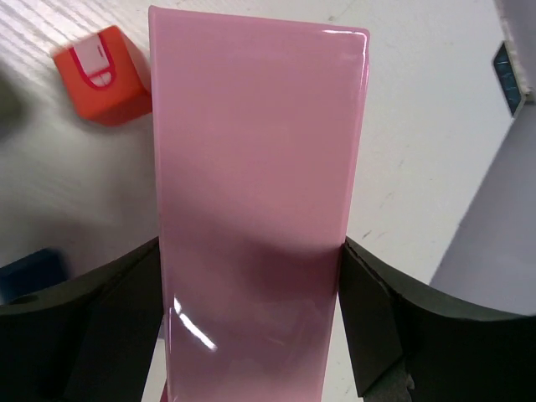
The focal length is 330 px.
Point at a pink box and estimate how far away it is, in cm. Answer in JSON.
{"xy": [260, 98], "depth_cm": 10.7}
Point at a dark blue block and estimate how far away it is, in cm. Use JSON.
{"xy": [38, 271], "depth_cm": 16.6}
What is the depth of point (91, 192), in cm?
18.2
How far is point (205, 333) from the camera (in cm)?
13.6
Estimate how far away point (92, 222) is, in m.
0.186
